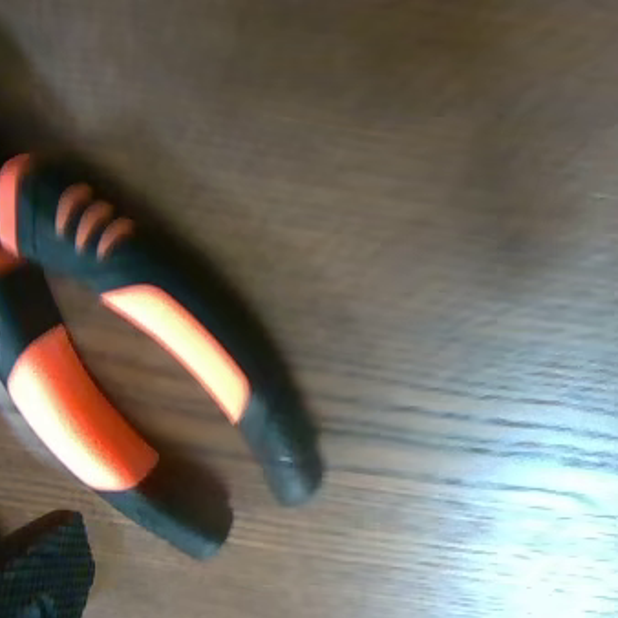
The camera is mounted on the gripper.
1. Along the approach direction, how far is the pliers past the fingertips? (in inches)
The pliers: 1.5 inches.
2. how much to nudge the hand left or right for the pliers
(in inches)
2.6 inches to the left to line up with the pliers.
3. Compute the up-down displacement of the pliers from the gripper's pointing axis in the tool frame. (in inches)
Move 1.7 inches up.
